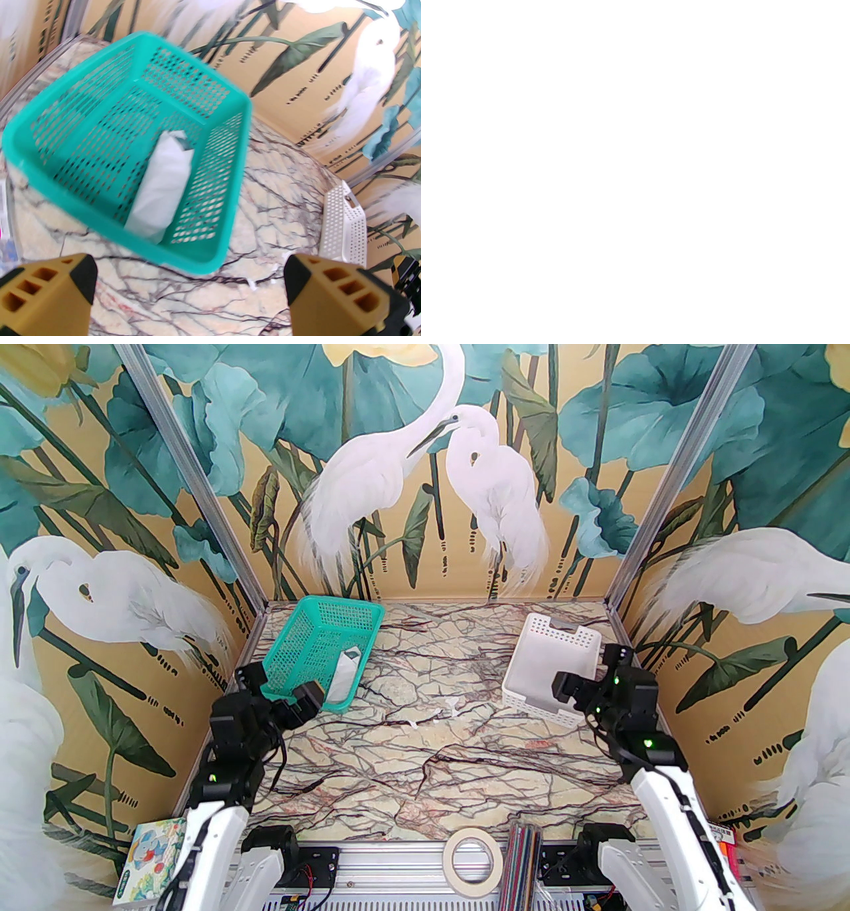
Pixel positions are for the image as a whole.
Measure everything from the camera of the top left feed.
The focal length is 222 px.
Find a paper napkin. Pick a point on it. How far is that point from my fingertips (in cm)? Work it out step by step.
Where the fingertips would meet: at (179, 262), depth ≈ 9.2 cm
Paper napkin: at (160, 197), depth ≈ 29.3 cm
Forward = object depth - fingertip depth = 29.3 - 9.2 = 20.1 cm
Right of the fingertips ≈ -3.6 cm
Down from the fingertips ≈ 0.2 cm
Total distance = √(forward² + right² + down²) = √(20.1² + (-3.6)² + 0.2²) = 20.4 cm
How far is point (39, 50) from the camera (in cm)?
34.9
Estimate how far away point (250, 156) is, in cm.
49.1
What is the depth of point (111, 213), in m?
0.274
